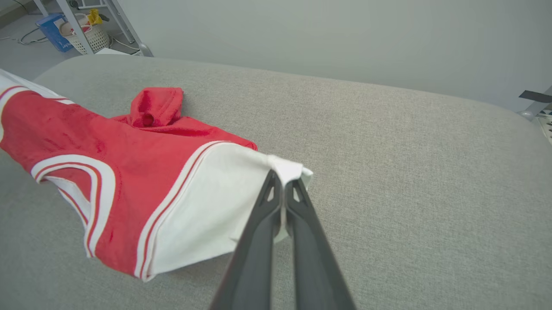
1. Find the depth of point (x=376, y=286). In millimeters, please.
Around 196 mm.
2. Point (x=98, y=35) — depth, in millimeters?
1248 mm.
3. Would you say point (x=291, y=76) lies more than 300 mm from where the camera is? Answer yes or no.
Yes.
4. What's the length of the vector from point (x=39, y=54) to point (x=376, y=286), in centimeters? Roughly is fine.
Straight line: 242 cm.
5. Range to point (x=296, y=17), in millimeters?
It's about 500 mm away.
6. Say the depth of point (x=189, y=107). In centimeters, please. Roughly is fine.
35 cm or so.
